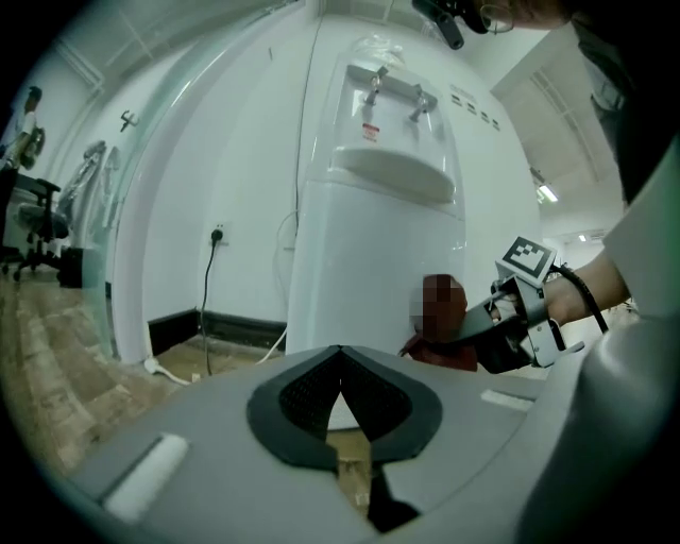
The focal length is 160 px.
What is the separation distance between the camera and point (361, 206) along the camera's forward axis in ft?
0.703

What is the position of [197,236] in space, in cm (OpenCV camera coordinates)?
(-49.1, -11.5, 44.3)

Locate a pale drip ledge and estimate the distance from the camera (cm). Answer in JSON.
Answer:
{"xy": [393, 169], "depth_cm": 20.7}

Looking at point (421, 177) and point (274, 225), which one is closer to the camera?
point (421, 177)

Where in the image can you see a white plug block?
(152, 364)

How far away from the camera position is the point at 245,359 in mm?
399

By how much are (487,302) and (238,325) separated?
2.081 feet

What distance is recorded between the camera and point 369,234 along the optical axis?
0.216 meters

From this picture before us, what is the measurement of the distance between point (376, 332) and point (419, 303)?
80 mm

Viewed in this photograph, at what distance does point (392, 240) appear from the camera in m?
0.223

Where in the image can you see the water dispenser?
(360, 267)

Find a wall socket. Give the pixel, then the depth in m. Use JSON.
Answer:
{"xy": [217, 231], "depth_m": 0.468}

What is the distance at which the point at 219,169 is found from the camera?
0.462 metres

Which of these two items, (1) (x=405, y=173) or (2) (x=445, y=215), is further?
(2) (x=445, y=215)

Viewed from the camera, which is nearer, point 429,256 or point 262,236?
point 429,256

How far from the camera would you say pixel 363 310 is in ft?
0.702

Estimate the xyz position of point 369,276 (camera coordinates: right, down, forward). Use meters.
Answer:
(0.041, 0.010, 0.216)

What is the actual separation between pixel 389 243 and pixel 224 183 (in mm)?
608

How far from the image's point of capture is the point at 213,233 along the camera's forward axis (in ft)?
1.509

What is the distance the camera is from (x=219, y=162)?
458 mm

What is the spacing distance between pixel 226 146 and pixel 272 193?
315mm
